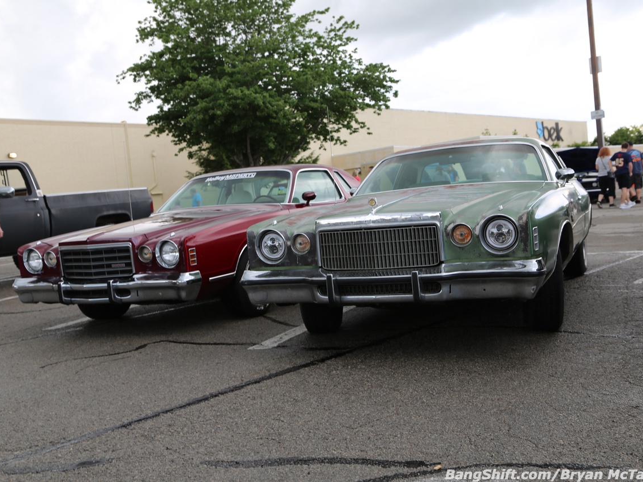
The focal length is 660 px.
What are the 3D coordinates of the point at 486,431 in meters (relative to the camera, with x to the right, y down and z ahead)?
(0.75, 0.87, 3.02)

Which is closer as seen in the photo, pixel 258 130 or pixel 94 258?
pixel 94 258

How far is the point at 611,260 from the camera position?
26.6 feet

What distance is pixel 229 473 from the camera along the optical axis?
2780 millimetres

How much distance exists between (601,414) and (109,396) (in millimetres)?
2744

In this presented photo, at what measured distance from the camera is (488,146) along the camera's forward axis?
5772 millimetres

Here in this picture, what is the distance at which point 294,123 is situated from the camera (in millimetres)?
26173

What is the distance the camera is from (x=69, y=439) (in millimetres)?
3312

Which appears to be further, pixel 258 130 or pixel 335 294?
pixel 258 130

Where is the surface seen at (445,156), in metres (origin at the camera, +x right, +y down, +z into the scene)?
(1.08, -0.74, 5.80)

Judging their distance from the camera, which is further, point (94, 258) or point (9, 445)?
point (94, 258)

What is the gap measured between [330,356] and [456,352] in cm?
84

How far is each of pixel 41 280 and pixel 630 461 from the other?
16.5 ft

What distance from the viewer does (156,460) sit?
2.97m

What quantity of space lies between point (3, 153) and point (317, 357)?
105 ft

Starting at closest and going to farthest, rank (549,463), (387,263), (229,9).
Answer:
(549,463) < (387,263) < (229,9)

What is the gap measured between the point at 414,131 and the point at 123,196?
140 ft

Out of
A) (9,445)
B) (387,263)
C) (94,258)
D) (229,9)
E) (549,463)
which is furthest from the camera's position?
(229,9)

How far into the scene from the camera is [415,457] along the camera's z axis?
280 cm

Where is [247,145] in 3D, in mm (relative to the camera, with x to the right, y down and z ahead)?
(-2892, -3731, 25957)

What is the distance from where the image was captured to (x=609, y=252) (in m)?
8.93

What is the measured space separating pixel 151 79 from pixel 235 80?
359 centimetres

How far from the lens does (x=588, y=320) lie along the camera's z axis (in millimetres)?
5009
